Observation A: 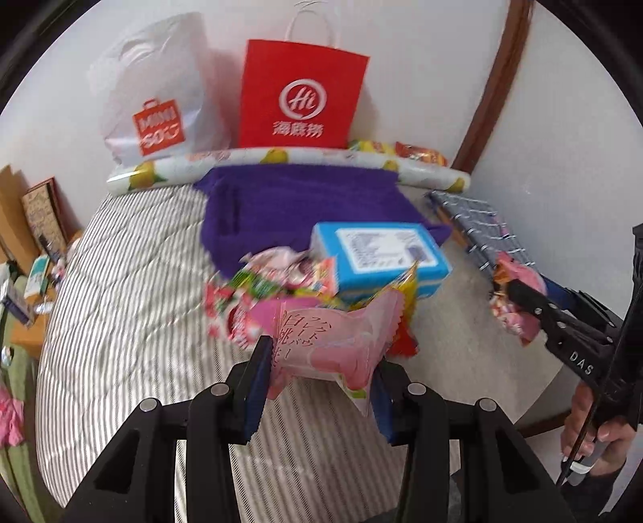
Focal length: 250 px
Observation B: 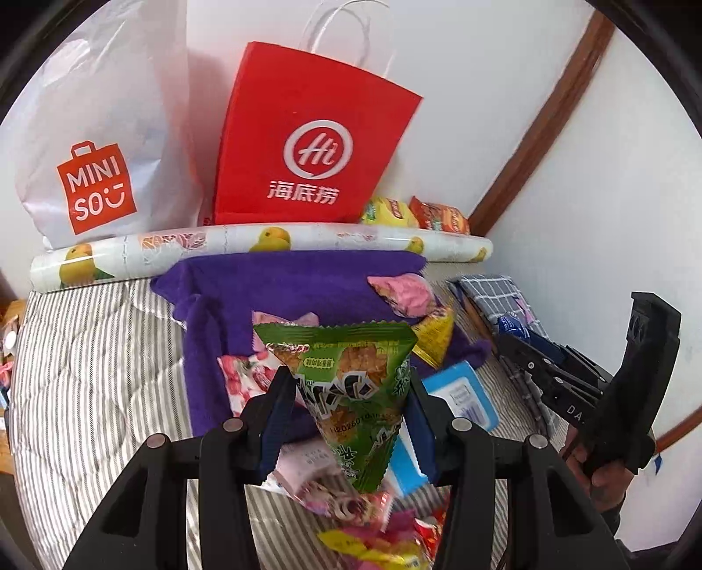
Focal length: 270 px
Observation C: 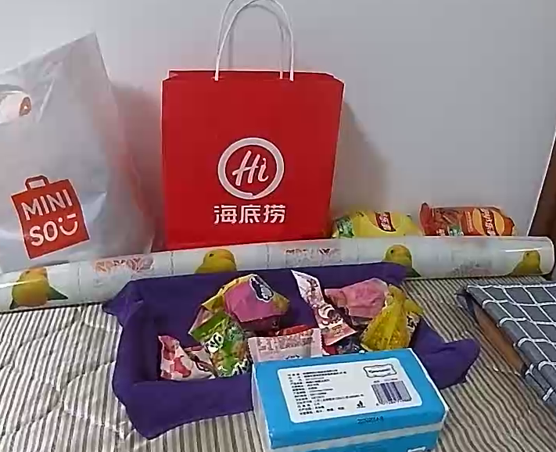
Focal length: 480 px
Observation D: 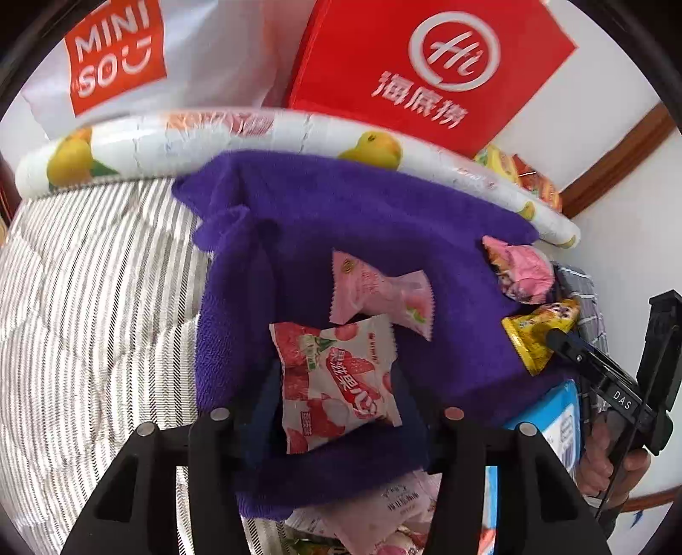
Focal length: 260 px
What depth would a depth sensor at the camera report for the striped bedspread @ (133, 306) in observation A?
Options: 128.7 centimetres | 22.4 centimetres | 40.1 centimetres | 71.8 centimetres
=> 22.4 centimetres
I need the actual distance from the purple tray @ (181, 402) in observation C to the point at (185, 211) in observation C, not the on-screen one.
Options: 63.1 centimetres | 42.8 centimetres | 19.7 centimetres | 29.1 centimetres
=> 29.1 centimetres
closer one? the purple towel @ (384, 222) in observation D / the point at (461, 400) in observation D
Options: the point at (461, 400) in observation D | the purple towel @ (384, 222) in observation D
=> the point at (461, 400) in observation D
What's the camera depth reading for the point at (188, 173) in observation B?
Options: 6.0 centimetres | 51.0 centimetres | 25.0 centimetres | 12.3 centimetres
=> 25.0 centimetres
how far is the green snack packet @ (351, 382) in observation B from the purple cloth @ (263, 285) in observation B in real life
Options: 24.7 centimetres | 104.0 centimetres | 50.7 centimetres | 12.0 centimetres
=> 24.7 centimetres
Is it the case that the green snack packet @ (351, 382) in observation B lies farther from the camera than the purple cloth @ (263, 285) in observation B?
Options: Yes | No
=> No
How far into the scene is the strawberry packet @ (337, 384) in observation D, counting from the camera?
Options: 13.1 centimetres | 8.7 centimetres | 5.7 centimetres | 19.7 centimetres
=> 13.1 centimetres
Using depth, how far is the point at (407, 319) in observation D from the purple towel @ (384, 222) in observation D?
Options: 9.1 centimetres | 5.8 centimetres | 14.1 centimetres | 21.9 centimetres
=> 9.1 centimetres
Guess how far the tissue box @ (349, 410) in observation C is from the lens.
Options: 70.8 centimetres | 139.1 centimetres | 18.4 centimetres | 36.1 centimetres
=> 36.1 centimetres
